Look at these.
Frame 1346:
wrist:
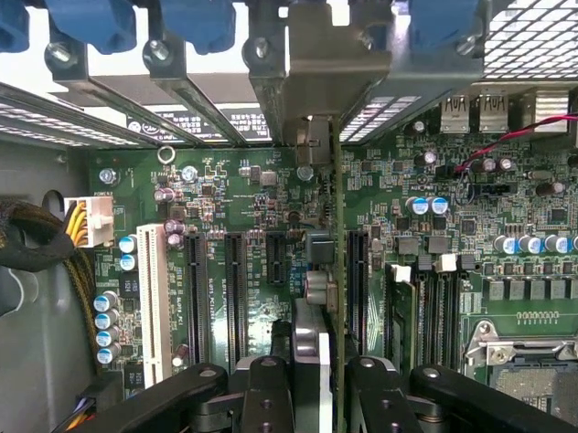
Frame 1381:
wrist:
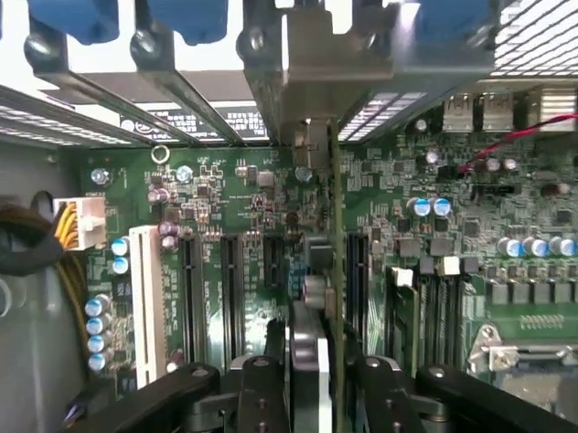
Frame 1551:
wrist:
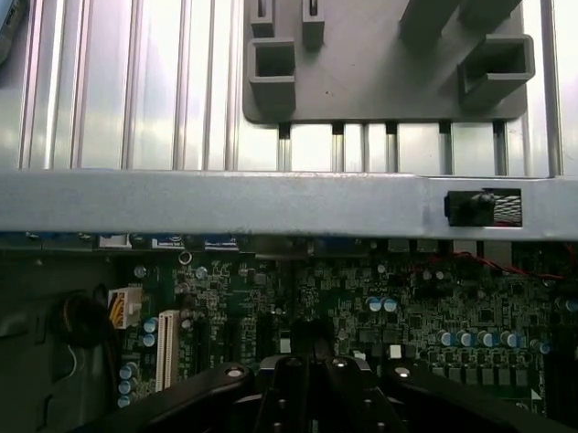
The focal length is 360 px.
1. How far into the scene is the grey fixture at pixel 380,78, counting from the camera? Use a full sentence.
Measured from the camera, the grey fixture at pixel 380,78 is 26.7 centimetres away.
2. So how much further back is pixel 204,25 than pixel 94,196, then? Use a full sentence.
The offset in depth of pixel 204,25 relative to pixel 94,196 is 18.8 centimetres.
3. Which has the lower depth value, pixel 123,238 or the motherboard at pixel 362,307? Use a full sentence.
Comparing how far pixel 123,238 and the motherboard at pixel 362,307 are from the camera, the nearer is pixel 123,238.
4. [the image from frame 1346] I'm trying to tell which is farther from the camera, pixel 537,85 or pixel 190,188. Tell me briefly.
For pixel 537,85 versus pixel 190,188, the deeper object is pixel 190,188.
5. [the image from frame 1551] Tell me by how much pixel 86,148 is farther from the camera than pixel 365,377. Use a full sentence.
The depth of pixel 86,148 exceeds that of pixel 365,377 by 17.5 centimetres.
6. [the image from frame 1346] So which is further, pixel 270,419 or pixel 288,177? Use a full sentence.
Measured from the camera, the farther of pixel 270,419 and pixel 288,177 is pixel 288,177.
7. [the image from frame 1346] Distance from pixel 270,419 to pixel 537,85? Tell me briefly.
The estimated distance from pixel 270,419 to pixel 537,85 is 15.8 centimetres.
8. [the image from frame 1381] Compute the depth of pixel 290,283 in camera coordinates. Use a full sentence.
Seen from the camera, pixel 290,283 lies at a depth of 18.0 centimetres.
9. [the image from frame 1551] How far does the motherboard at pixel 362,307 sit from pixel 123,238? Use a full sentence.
Between pixel 123,238 and the motherboard at pixel 362,307, the distance is 15.7 centimetres.
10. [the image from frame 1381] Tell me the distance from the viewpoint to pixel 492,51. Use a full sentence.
As far as I can tell, pixel 492,51 is 6.7 centimetres from the camera.
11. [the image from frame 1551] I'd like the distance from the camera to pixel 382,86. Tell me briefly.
Looking through the camera, pixel 382,86 is about 26.6 centimetres away.
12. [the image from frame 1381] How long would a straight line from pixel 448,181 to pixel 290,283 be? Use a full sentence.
Measured in 3D, the distance from pixel 448,181 to pixel 290,283 is 9.3 centimetres.
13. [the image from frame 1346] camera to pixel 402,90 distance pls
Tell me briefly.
In camera coordinates, pixel 402,90 has a depth of 8.1 centimetres.
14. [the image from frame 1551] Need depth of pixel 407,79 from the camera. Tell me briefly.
Pixel 407,79 sits 26.6 centimetres from the camera.
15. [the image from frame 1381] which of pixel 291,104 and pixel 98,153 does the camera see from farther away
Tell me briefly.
For pixel 291,104 versus pixel 98,153, the deeper object is pixel 98,153.
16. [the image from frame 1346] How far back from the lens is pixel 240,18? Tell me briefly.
Pixel 240,18 has a depth from the camera of 6.9 centimetres.
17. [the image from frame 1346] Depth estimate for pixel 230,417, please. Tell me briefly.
From the lens, pixel 230,417 is about 9.2 centimetres away.
